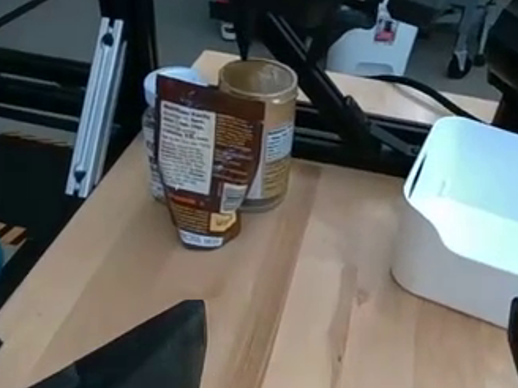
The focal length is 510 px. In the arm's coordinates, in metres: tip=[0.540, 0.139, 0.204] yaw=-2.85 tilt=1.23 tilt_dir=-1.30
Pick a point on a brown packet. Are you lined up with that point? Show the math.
Brown packet: pixel (207, 144)
Going straight down, the gripper lands: below the picture
Gap right in the picture ≈ -0.073 m
Gap up in the picture ≈ 0.239 m
Picture right, in the arm's axes = (cos(yaw), sin(yaw)) = (cos(-2.85), sin(-2.85)) = (-0.958, -0.287)
Picture up, in the arm's axes = (-sin(yaw), cos(yaw)) = (0.287, -0.958)
Move = gap right × picture right + gap up × picture up = -0.073 × (-0.958, -0.287) + 0.239 × (0.287, -0.958) = (0.139, -0.208) m
Target = tip + move = (0.540, 0.139) + (0.139, -0.208) = (0.679, -0.069) m
Distance to move = √(0.139² + (-0.208)²) = 0.250 m
Lined up (within 0.02 m)? 0.250 ≥ 0.02, so no
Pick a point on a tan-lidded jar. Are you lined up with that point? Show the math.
Tan-lidded jar: pixel (258, 79)
Going straight down, the gripper lands: below the picture
Gap right in the picture ≈ -0.042 m
Gap up in the picture ≈ 0.289 m
Picture right, in the arm's axes = (cos(yaw), sin(yaw)) = (cos(-2.85), sin(-2.85)) = (-0.958, -0.287)
Picture up, in the arm's axes = (-sin(yaw), cos(yaw)) = (0.287, -0.958)
Move = gap right × picture right + gap up × picture up = -0.042 × (-0.958, -0.287) + 0.289 × (0.287, -0.958) = (0.123, -0.265) m
Target = tip + move = (0.540, 0.139) + (0.123, -0.265) = (0.663, -0.126) m
Distance to move = √(0.123² + (-0.265)²) = 0.292 m
Lined up (within 0.02 m)? 0.292 ≥ 0.02, so no
